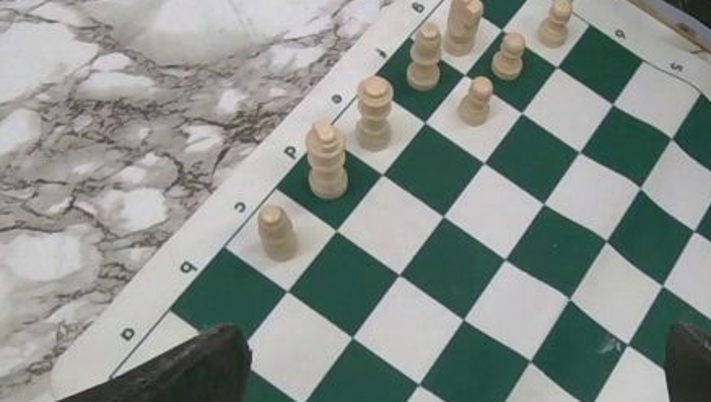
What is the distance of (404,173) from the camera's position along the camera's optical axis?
356 mm

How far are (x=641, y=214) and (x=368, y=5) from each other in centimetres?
18.6

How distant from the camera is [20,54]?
38.4 cm

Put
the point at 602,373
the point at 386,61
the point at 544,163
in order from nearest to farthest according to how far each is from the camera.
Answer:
the point at 602,373, the point at 544,163, the point at 386,61

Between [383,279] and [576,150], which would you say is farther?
[576,150]

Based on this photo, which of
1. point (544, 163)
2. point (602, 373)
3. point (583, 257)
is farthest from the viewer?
point (544, 163)

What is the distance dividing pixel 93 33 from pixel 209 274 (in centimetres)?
14.3

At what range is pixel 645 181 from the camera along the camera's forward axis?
0.351m

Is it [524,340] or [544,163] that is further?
[544,163]

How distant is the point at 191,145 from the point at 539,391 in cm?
20.4

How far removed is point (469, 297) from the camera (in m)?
0.331

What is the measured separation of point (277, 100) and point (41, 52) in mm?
116

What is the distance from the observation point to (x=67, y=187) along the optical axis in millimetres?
356

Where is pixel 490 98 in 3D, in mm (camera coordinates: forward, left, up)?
(373, -73, 54)

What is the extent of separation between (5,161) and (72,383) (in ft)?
0.365

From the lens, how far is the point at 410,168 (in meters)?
0.358

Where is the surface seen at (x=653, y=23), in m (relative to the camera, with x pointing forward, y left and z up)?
(0.395, -0.174, 0.105)

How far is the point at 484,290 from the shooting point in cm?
33.2

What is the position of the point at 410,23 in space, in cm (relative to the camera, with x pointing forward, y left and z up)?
(39.1, -3.2, 9.6)

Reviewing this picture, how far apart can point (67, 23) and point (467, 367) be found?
264mm

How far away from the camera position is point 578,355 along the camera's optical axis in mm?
318

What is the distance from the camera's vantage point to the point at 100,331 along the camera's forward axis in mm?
328

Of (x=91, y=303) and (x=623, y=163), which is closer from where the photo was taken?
(x=91, y=303)
